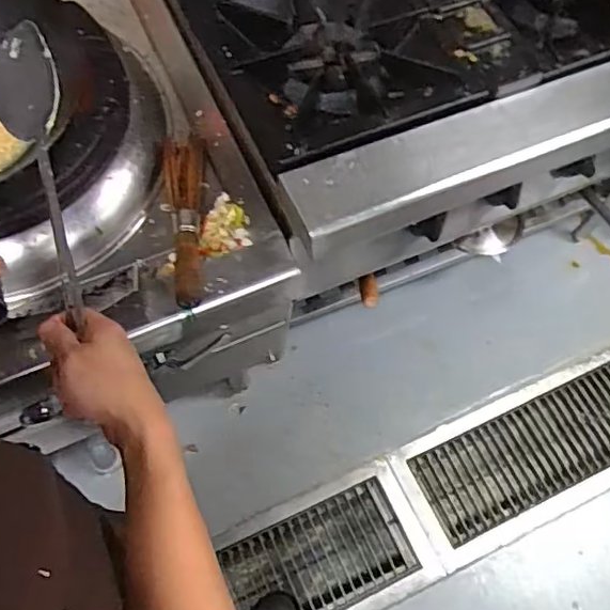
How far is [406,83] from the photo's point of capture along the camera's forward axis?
83.9cm

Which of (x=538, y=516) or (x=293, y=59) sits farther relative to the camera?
(x=538, y=516)

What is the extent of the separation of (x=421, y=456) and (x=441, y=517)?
0.485 feet

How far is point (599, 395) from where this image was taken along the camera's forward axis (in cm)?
158.7

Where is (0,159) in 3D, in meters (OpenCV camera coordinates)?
(-0.372, -0.177, 0.739)

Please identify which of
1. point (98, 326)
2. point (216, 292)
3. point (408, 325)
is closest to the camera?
point (98, 326)

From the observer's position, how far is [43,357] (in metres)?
0.694

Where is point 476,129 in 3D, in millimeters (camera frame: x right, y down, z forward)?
(216, -220, 776)

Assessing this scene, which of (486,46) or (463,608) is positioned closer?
(486,46)

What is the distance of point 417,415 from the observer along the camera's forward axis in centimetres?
152.1

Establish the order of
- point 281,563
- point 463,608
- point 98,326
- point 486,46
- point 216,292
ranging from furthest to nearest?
1. point 281,563
2. point 463,608
3. point 486,46
4. point 216,292
5. point 98,326

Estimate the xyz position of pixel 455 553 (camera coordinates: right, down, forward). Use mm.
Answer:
(343, 567, 1377)

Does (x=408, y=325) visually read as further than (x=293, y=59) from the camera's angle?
Yes

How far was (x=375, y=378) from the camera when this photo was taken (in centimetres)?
156.7

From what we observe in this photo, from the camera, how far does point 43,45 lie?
58.1 centimetres

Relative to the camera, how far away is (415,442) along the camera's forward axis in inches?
58.69

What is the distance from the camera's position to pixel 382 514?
4.653 ft

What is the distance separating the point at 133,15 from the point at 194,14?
0.154 meters

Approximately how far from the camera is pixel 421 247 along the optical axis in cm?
89.5

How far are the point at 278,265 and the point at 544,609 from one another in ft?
3.466

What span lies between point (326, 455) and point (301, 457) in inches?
2.36

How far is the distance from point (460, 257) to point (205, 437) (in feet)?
2.478

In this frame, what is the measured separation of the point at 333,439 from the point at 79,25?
1.025 m
